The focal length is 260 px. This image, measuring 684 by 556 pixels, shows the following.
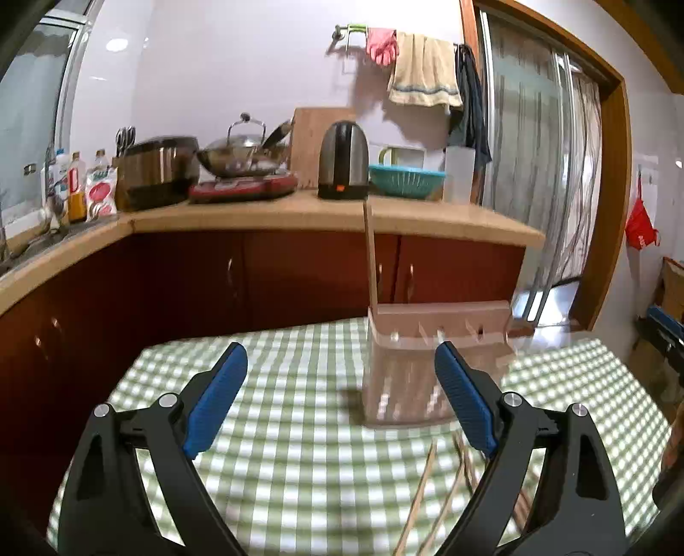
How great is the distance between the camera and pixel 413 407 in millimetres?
260

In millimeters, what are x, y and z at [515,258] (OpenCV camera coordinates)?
(463, -46, 590)

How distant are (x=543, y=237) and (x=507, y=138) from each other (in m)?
1.03

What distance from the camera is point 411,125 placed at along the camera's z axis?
0.95m

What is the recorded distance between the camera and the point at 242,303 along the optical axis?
2.125 ft

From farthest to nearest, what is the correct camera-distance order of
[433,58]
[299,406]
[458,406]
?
[433,58] → [299,406] → [458,406]

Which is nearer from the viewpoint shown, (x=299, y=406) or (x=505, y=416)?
(x=505, y=416)

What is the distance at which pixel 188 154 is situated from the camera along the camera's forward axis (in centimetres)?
70.6

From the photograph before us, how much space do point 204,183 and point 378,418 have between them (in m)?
0.74

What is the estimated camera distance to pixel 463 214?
67.0 cm

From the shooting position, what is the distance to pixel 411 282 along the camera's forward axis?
61.7 cm

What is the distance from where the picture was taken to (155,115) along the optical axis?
892 millimetres

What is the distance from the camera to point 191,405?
0.07 meters

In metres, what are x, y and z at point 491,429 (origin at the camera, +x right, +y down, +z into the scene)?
(0.047, 0.048, 0.063)

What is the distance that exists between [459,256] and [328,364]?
405 millimetres

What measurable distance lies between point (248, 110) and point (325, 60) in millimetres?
397

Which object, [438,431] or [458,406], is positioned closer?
[458,406]

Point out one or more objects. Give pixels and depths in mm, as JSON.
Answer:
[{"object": "holder", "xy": [428, 368], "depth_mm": 233}, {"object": "chopstick", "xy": [369, 257], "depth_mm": 251}, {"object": "checked tablecloth", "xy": [299, 427], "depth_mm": 280}, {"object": "checked counter", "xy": [299, 470], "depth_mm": 225}]
